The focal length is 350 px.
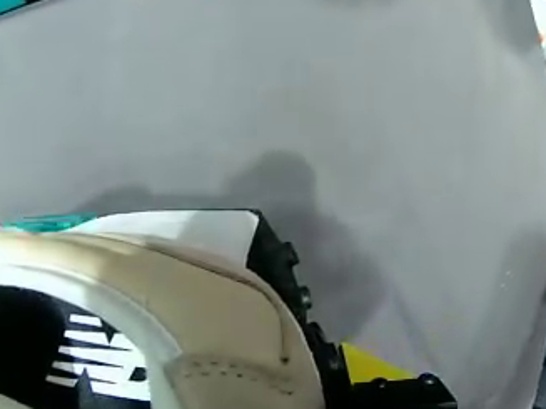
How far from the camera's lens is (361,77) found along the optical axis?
0.41 m

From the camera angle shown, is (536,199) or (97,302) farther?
(536,199)

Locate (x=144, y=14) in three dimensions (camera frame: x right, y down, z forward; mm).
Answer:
(-171, -240, 384)

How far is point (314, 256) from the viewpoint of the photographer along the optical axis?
408mm

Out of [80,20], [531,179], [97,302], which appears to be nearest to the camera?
[97,302]

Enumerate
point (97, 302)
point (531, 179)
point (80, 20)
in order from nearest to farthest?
point (97, 302) < point (80, 20) < point (531, 179)

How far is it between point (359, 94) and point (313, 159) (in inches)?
3.94

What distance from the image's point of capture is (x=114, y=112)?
1.267ft

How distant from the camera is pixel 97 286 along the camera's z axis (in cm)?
7.5

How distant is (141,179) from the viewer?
392 millimetres

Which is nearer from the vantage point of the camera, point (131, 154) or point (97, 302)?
point (97, 302)

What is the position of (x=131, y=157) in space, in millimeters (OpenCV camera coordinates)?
(-167, -55, 390)

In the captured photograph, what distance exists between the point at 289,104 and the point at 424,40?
0.686 ft

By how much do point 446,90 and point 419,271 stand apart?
0.24 metres

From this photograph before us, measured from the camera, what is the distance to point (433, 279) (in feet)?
1.37

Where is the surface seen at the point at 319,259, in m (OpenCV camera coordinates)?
(0.054, 0.064, 0.409)

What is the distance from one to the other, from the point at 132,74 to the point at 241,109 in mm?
144

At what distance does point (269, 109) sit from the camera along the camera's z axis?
399 millimetres

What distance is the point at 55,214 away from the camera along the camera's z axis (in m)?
0.38

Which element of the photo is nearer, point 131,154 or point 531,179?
point 131,154

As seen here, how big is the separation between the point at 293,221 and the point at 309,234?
0.03 meters

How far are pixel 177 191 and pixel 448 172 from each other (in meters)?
0.34

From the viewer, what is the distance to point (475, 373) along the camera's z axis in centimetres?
42.9
